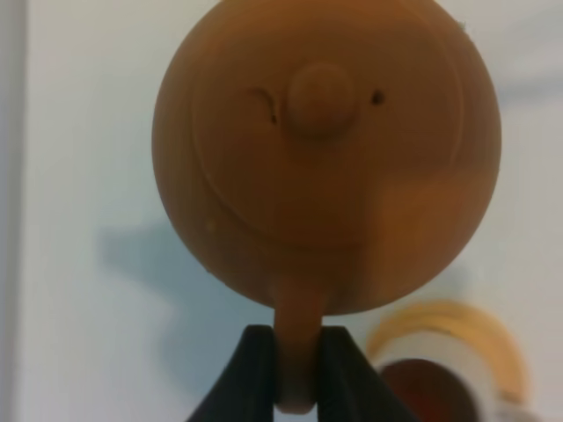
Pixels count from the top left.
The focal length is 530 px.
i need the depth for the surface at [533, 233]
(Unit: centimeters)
22.1cm
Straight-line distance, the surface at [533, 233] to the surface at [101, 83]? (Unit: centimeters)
25.0cm
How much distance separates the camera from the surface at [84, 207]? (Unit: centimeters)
33.1cm
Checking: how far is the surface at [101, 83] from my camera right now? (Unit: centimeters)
32.4cm
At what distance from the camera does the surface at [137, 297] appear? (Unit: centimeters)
31.6cm
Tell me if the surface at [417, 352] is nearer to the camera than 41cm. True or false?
true
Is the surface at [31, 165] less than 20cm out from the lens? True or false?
false
